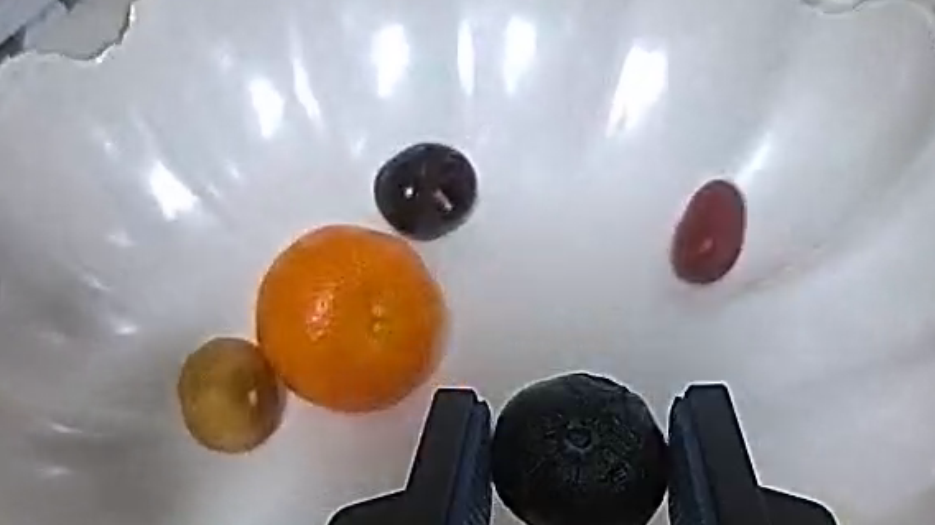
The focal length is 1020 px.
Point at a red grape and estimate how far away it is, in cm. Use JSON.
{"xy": [708, 236], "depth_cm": 27.2}
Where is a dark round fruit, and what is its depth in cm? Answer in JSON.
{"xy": [583, 459], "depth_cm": 11.2}
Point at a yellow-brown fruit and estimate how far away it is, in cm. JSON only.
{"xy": [227, 394], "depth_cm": 22.5}
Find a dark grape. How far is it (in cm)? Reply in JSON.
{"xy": [425, 186], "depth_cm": 28.2}
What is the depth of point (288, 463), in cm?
23.5
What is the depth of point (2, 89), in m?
0.256
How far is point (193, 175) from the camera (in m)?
0.288
